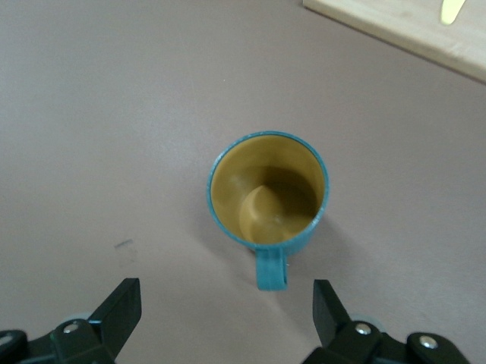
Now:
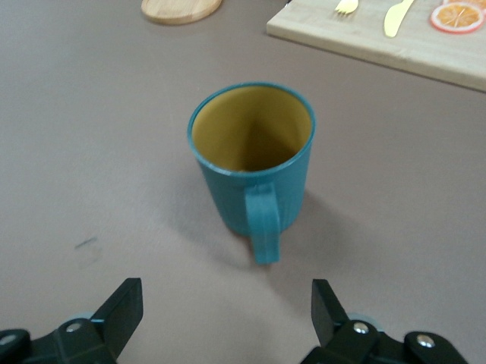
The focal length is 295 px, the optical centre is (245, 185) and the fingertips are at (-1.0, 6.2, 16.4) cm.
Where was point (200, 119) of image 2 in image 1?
[220, 168]
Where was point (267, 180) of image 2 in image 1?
[276, 248]
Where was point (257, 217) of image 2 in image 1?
[264, 273]
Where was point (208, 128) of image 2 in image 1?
[227, 171]
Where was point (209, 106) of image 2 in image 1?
[229, 154]
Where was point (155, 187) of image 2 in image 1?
[182, 194]
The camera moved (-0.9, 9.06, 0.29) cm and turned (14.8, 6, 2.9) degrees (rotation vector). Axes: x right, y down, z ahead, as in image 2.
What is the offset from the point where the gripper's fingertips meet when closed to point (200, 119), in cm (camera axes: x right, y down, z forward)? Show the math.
Match in image 1: (220, 168)
Lens distortion: small
Corrected for the turn = (220, 168) rotated by (-14.8, -6, -2.9) degrees = (189, 248)
Disparity in y = 248 - 119 = 129 px
Pixels from centre = 248 - 185 = 63 px
Depth = (focal length * move down - pixels from centre * move ahead) / disparity = (295 * 9.06 - 63 * 0.29) / 129 = (2672.7 - 18.27) / 129 = 2654.43 / 129 = 20.6 cm
Right of the camera = (x - centre x) * depth / focal length = (200 - 245) * 20.6 / 295 = -3.1 cm
Down from the camera = (y - centre y) * depth / focal length = (119 - 185) * 20.6 / 295 = -4.6 cm
From the fingertips = (right, down, depth) - fingertips = (-3.1, -4.6, 20.6) - (-1.0, 6.2, 16.4) = (-2.1, -10.8, 4.2) cm
Between the fingers? no
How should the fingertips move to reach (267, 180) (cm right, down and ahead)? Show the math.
Match in image 1: (276, 248)
Lens distortion: small
Corrected for the turn = (276, 248) rotated by (-14.8, -6, -2.9) degrees = (252, 333)
Disparity in y = 333 - 180 = 153 px
Pixels from centre = 333 - 185 = 148 px
Depth = (focal length * move down - pixels from centre * move ahead) / disparity = (295 * 9.06 - 148 * 0.29) / 153 = (2672.7 - 42.92) / 153 = 2629.78 / 153 = 17.2 cm
Right of the camera = (x - centre x) * depth / focal length = (267 - 245) * 17.2 / 295 = 1.3 cm
Down from the camera = (y - centre y) * depth / focal length = (180 - 185) * 17.2 / 295 = -0.3 cm
From the fingertips = (right, down, depth) - fingertips = (1.3, -0.3, 17.2) - (-1.0, 6.2, 16.4) = (2.3, -6.5, 0.8) cm
Between the fingers? no
